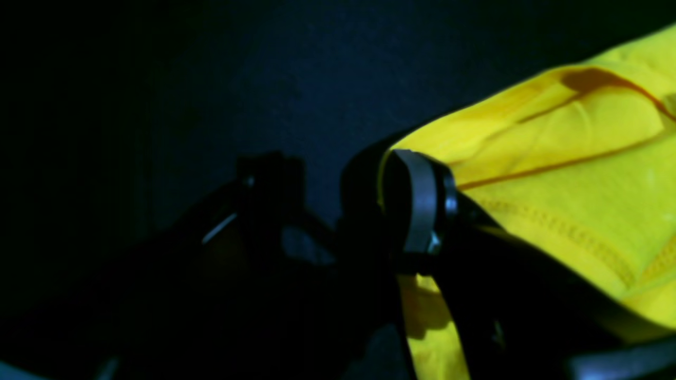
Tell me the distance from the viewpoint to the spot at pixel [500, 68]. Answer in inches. ~6.6 inches
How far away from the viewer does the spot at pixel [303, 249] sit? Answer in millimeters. ~157 millimeters
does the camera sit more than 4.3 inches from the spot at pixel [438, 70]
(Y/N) Y
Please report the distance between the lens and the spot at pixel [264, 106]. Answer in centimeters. ~18.1 centimeters
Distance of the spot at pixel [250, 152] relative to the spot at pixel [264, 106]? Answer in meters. ~0.031 meters
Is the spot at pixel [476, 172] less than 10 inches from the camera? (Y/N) Y
